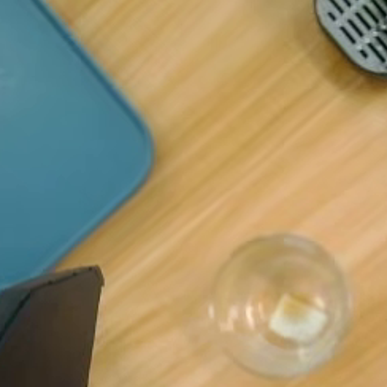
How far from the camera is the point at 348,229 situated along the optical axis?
0.966 ft

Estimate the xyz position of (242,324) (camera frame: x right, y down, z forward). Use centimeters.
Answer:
(3.0, 8.5, 30.3)

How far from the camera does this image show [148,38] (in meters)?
0.365

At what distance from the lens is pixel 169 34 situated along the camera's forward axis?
361 mm

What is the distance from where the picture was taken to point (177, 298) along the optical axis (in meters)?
0.321

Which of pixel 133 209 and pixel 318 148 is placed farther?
pixel 133 209

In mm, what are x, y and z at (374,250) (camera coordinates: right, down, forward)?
(114, 33, 286)

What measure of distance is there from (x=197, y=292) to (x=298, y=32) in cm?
18.4

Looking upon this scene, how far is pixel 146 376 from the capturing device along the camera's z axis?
0.316 meters

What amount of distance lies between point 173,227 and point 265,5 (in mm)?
159

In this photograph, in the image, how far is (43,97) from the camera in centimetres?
37.9

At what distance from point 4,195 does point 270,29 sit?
0.714 feet

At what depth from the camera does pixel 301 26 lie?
1.090 ft

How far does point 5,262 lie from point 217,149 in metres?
0.171

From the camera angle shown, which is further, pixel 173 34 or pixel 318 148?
pixel 173 34

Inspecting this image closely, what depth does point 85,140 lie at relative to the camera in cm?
36.3

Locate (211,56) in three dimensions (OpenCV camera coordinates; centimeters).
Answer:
(1.4, -9.0, 34.8)

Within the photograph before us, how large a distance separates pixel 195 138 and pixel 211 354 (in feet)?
0.479

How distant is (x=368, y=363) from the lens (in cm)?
27.2

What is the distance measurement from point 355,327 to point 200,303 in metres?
0.105
